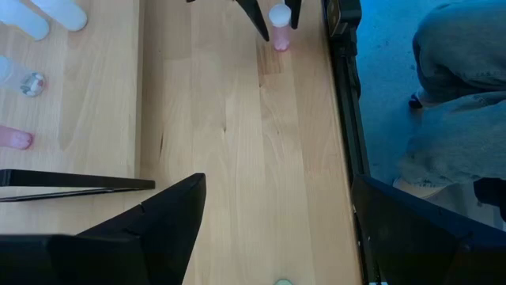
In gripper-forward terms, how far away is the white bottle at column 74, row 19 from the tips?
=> 27.0 cm.
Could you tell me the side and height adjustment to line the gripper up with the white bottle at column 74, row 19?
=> Left by 24.8 cm, up by 9.7 cm.
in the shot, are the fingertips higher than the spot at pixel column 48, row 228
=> Yes.
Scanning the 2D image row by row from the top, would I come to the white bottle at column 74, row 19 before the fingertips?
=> Yes.
